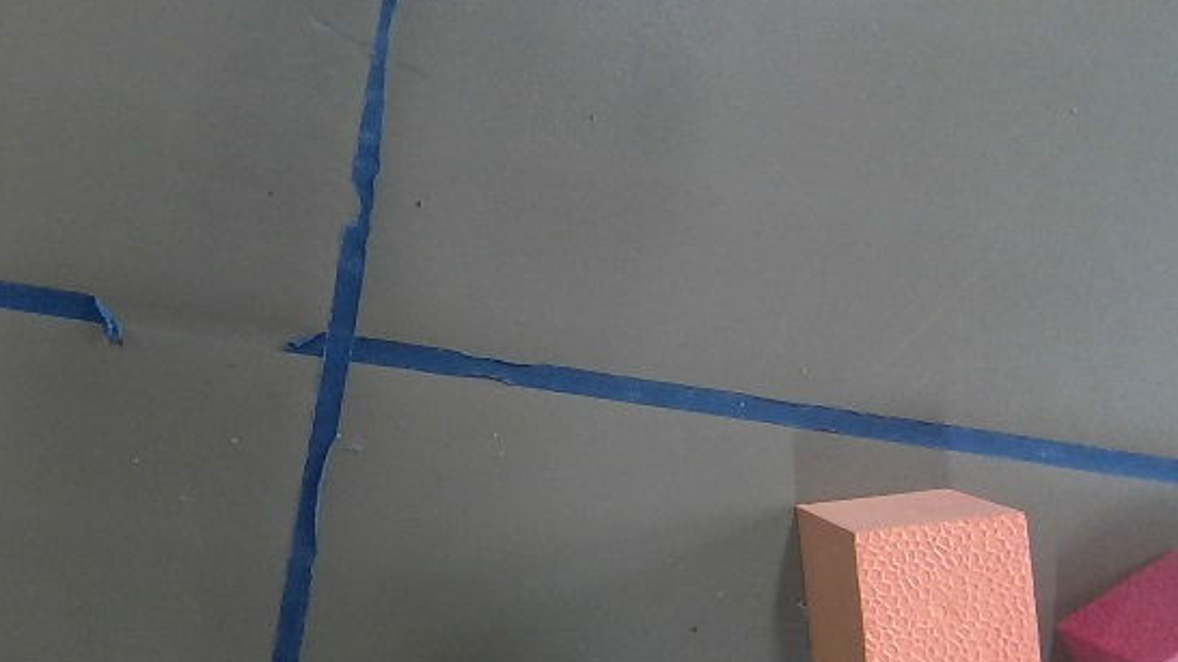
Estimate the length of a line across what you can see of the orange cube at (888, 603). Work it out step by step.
Real size ≈ 8.0 cm
Endpoints: (807, 613), (1032, 587)
Size in the image = √((1032 − 807)² + (613 − 587)²) = 226 px
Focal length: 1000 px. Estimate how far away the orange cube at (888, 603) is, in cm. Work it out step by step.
Depth = focal length × real size / size in the image = 1000 × 8.0 / 226 = 35.4 cm
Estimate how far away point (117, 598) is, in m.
0.364
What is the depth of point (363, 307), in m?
0.372
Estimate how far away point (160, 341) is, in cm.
36.6
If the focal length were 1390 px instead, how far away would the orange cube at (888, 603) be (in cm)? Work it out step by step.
Depth = focal length × real size / size in the image = 1390 × 8.0 / 226 = 49.2 cm
